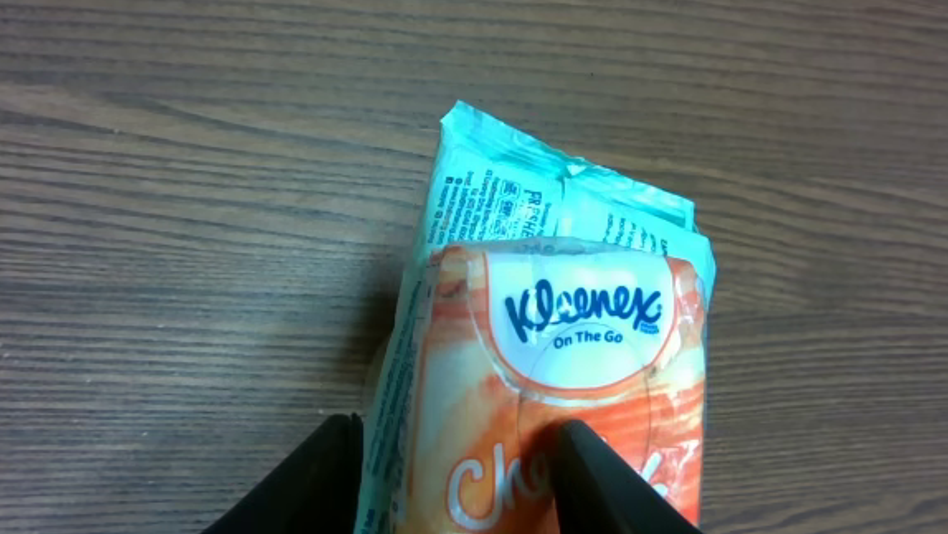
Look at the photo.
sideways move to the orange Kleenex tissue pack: 17 mm right.
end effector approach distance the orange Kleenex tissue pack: 12 mm.
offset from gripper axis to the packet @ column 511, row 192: 11 mm right / 32 mm up.
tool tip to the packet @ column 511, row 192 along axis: 45 mm.
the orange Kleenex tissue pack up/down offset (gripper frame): 28 mm up.
